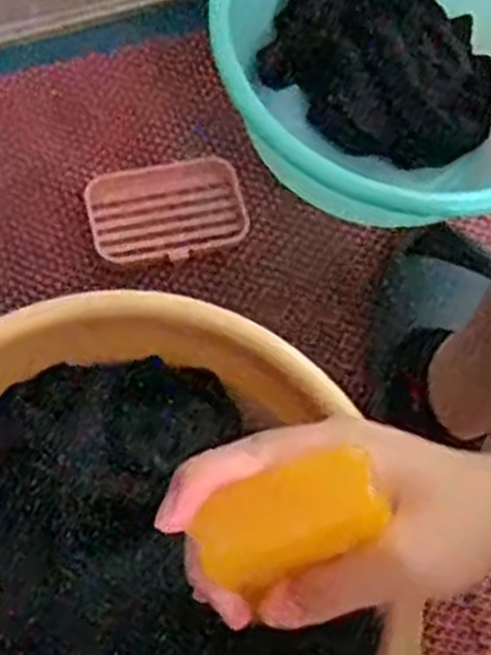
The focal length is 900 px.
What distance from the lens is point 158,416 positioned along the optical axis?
65.3 centimetres

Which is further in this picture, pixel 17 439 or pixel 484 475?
pixel 17 439

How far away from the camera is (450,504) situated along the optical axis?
0.32 m

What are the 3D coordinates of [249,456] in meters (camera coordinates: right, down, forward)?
(0.001, 0.041, 0.293)

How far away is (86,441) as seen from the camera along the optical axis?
645mm

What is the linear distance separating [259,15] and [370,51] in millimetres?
111

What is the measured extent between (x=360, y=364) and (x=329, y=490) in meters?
0.49

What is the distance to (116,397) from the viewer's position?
0.65 metres

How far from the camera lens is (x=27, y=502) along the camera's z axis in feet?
2.05

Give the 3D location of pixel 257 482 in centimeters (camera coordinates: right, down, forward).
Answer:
(0.3, 4.8, 28.6)

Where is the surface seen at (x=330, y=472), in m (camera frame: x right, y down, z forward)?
(0.026, 0.045, 0.288)

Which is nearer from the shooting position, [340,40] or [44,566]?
[44,566]

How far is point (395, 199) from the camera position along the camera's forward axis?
65.8 cm

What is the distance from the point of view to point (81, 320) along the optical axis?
629mm

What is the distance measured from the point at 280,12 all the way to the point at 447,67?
0.16 metres

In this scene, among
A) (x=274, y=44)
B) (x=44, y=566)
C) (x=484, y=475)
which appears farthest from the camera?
(x=274, y=44)

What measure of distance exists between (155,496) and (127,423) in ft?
0.18

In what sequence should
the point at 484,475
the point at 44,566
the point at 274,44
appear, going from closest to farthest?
the point at 484,475 → the point at 44,566 → the point at 274,44

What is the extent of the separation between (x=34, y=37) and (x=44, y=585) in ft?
1.59

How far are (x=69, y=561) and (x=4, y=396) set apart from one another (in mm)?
125

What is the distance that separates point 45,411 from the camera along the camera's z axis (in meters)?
0.65

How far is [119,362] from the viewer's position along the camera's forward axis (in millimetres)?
658
